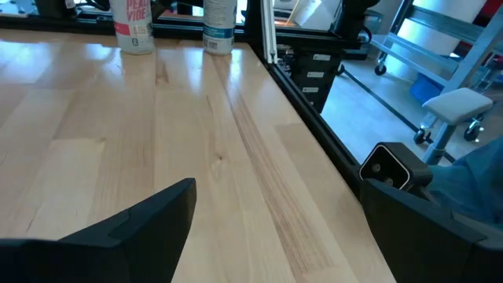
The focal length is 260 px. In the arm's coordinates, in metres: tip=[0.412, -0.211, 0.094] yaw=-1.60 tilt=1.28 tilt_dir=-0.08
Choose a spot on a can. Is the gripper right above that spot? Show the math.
Can: pixel (131, 14)
Going straight down, the gripper lands: below the picture
Offset right in the picture ~ -0.197 m
Offset up in the picture ~ 0.350 m
Picture right, in the arm's axes = (cos(yaw), sin(yaw)) = (cos(-1.60), sin(-1.60)) = (-0.029, -1.000)
Picture up, in the arm's axes = (-sin(yaw), cos(yaw)) = (1.000, -0.029)
Move = offset right * picture right + offset up * picture up = -0.197 * (-0.029, -1.000) + 0.350 * (1.000, -0.029) = (0.356, 0.187) m
New position = tip + move = (0.412, -0.211) + (0.356, 0.187) = (0.768, -0.024) m
Length of the move = sqrt(0.356**2 + 0.187**2) = 0.402 m
Lined up (within 0.02 m)? 0.402 >= 0.02, so no
